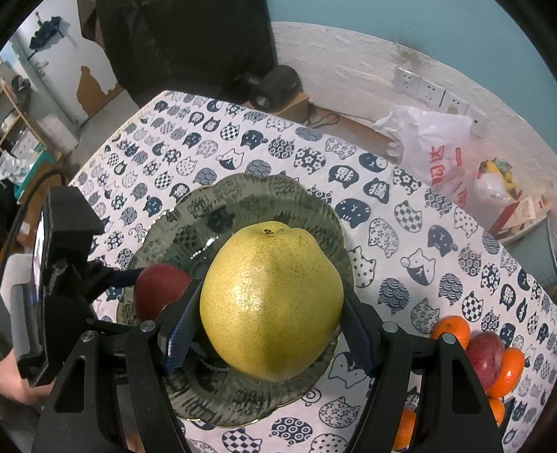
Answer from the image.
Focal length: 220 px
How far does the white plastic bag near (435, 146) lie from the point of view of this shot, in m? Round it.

About 0.46 metres.

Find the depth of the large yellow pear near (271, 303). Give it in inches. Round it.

Around 3 inches.

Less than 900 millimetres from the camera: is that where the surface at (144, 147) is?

yes

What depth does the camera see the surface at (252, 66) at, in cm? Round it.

It's roughly 68 centimetres from the lens.

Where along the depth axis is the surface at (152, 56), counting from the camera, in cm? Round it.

It's roughly 42 centimetres from the lens.

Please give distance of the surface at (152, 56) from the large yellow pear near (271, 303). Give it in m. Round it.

Best guess: 0.72 metres.

